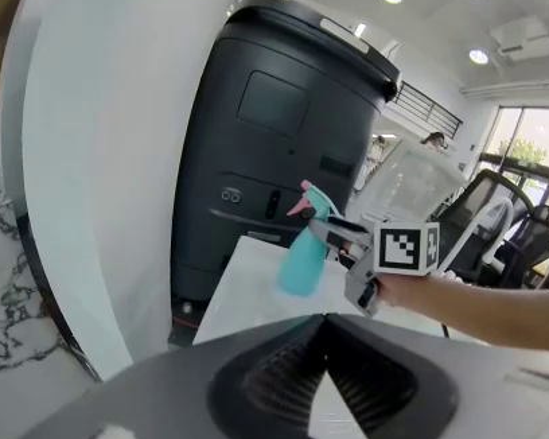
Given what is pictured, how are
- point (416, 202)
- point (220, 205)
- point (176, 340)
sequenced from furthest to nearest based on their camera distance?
1. point (416, 202)
2. point (176, 340)
3. point (220, 205)

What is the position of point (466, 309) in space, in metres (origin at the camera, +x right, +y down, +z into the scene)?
(0.241, 0.121, 0.175)

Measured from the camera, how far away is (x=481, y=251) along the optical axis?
2.532ft

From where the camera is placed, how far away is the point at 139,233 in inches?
14.65

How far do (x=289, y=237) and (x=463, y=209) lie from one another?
0.85 metres

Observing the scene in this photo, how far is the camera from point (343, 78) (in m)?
0.44

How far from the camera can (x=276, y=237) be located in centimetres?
61.4

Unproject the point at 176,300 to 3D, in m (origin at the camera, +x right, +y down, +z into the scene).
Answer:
(-0.339, 0.272, 0.660)

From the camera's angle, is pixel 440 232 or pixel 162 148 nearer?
pixel 162 148

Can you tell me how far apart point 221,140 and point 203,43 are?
21.4cm

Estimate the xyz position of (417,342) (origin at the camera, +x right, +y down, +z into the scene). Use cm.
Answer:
(5.4, 5.0, 6.0)

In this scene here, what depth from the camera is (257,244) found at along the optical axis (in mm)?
450

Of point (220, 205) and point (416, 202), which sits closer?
point (220, 205)

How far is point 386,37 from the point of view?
145.93 inches

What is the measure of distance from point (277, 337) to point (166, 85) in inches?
14.98

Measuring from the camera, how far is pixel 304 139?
49.9 centimetres

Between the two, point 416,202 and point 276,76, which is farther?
point 416,202

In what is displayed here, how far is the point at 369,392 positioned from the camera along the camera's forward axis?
0.07 meters

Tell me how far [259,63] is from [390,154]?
0.52 m

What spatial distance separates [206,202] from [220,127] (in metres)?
0.19

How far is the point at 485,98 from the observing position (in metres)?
3.30

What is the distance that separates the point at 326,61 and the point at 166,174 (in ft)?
1.49

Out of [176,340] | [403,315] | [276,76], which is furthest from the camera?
[176,340]
